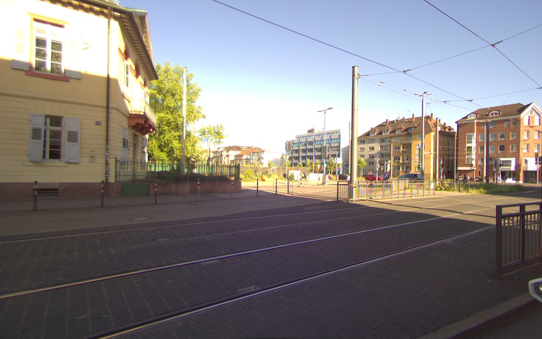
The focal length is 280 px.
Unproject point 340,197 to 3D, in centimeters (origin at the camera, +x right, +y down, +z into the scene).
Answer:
(346, 126, 1433)

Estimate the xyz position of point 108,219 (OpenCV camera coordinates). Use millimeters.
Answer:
(-4687, 1302, 7936)

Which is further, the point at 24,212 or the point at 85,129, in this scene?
the point at 85,129

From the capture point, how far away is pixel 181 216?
822 centimetres

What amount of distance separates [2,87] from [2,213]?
6.16 m

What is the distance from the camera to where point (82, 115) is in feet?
43.3

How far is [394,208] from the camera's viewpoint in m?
10.4

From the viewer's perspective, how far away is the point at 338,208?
408 inches

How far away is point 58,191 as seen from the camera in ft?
41.9

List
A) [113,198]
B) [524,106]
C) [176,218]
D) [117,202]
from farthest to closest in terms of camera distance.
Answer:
[524,106] > [113,198] > [117,202] > [176,218]

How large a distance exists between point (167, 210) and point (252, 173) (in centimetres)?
4066

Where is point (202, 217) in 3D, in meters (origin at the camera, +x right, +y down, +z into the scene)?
(-2.04, 1.28, 8.02)

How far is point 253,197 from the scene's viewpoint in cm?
1470

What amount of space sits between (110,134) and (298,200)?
32.3 ft

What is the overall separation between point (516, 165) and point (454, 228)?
87.4 m

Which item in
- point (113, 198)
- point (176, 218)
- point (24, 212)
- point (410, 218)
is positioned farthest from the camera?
point (113, 198)

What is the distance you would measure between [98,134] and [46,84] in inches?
111

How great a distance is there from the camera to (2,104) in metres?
11.7

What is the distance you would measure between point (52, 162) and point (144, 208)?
5943mm

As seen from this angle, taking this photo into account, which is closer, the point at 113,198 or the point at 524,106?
the point at 113,198

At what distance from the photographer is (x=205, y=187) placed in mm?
17056

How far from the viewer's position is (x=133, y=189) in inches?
573

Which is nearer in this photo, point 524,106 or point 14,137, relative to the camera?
point 14,137
